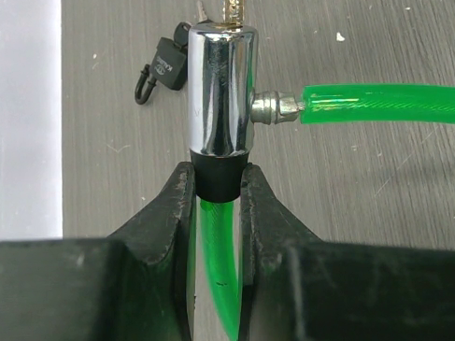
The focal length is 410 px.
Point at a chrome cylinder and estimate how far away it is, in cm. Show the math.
Pixel: (221, 47)
Endpoints: (218, 156), (223, 25)
Apparent span = sqrt((223 - 218)^2 + (156 - 25)^2) = 131 px
Actual span ≈ 4.0 cm
Depth = focal length * actual span / apparent span = 410 * 4.0 / 131 = 12.5 cm
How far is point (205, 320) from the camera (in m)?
0.45
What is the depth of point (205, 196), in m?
0.14
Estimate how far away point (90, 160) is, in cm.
63.1
